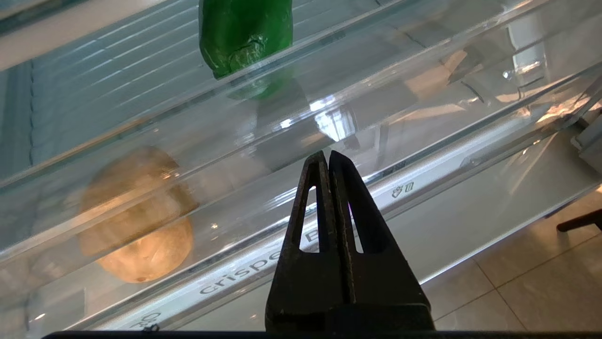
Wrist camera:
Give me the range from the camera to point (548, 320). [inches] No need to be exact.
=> ~34 in
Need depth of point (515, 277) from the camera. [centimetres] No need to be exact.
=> ~93 cm
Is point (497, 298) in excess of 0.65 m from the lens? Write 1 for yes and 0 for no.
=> 1
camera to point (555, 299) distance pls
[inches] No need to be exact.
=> ~35 in
